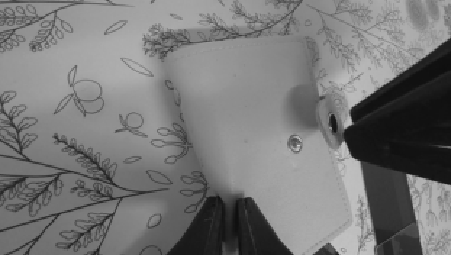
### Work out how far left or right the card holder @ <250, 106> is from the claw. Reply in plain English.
The lateral move that lines the hand up with the card holder @ <250, 106> is 0.8 cm right.

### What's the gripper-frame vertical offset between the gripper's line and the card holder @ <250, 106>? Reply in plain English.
From the hand camera's perspective, the card holder @ <250, 106> is offset from the gripper centerline by 3.8 cm up.

